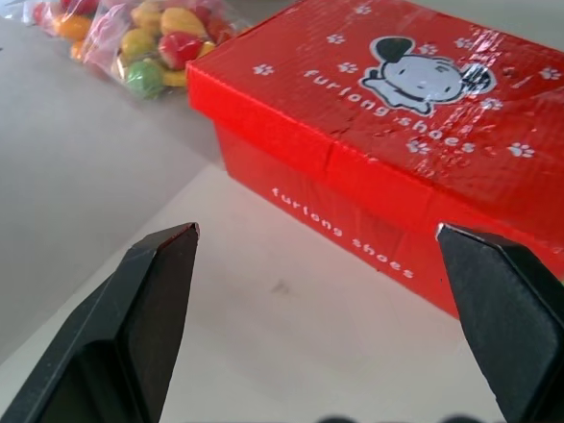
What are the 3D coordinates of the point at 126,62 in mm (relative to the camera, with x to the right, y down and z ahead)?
(-112, -108, 276)

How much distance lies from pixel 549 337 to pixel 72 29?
1.162 feet

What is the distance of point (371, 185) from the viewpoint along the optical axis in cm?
16.1

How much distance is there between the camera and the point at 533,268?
2.76 inches

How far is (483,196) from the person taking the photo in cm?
14.2

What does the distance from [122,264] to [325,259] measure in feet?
0.504

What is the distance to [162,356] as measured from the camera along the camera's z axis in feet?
0.242

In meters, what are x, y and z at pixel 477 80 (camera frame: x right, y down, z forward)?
(0.098, -0.066, 0.189)

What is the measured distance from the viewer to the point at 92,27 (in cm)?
28.6

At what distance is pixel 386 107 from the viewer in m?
0.176

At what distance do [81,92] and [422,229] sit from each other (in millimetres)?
286

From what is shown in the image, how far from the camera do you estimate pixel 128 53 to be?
0.274 metres

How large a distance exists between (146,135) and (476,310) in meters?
0.252

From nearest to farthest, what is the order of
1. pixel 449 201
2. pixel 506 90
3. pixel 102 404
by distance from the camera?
pixel 102 404 → pixel 449 201 → pixel 506 90

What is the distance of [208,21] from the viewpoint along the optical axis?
11.63 inches

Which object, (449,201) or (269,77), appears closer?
(449,201)

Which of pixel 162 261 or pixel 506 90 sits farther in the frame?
pixel 506 90

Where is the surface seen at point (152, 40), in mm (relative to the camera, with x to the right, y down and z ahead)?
(-94, -124, 277)

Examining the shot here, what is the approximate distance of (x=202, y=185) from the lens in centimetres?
25.2

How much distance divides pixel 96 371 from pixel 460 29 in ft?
0.806

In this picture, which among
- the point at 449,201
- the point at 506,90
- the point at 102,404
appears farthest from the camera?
the point at 506,90

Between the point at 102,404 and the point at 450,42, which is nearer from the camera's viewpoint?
the point at 102,404

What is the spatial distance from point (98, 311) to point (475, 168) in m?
0.145
